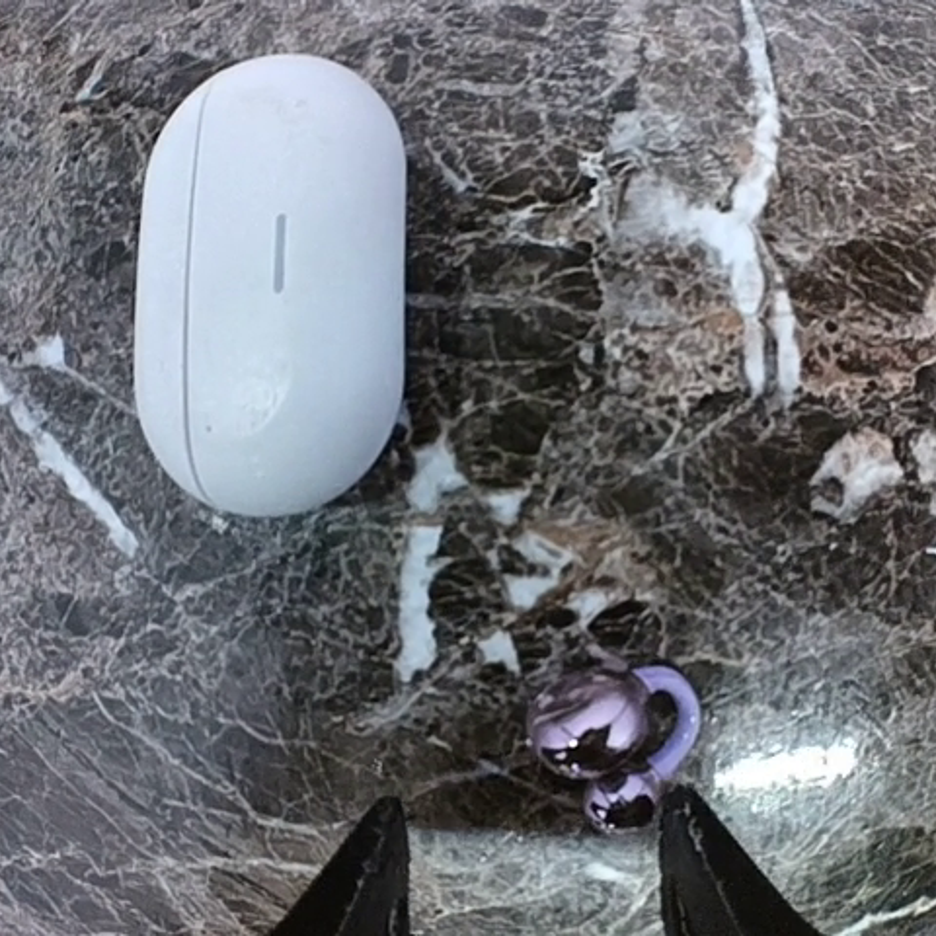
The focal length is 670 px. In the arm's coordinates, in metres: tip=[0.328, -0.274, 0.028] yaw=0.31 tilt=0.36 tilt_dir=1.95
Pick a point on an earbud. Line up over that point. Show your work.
Earbud: at (587, 726)
Going straight down, the gripper lands at: (538, 786)
Gap right in the image ≈ 0.008 m
Gap up in the image ≈ 0.017 m
Image right, in the arm's axes = (cos(yaw), sin(yaw)) = (cos(0.31), sin(0.31)) = (0.952, 0.305)
Image up, in the arm's axes = (-sin(yaw), cos(yaw)) = (-0.305, 0.952)
Move = gap right · image right + gap up · image up = 0.008 · (0.952, 0.305) + 0.017 · (-0.305, 0.952) = (0.002, 0.019) m
New position = tip + move = (0.328, -0.274) + (0.002, 0.019) = (0.330, -0.255) m
Distance to move = √(0.002² + 0.019²) = 0.019 m
Already lined up (within 0.02 m)? 0.019 < 0.02, so yes
